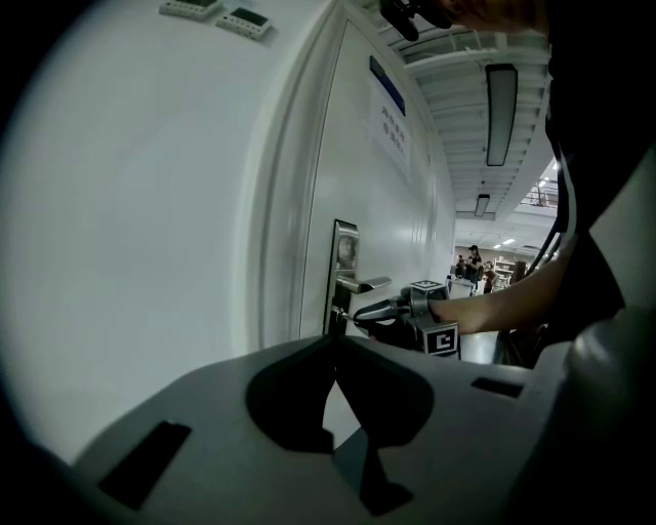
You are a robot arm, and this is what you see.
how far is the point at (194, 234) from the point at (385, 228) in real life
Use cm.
Around 46.3 cm, point to point.

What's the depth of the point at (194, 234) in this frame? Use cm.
14.4 cm, roughly.

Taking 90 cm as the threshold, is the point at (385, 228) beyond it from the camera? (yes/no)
no

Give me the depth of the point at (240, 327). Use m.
It's about 0.185 m away.

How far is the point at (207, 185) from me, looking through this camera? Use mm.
The depth is 144 mm.

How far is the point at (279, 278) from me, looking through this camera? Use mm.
215 mm from the camera.

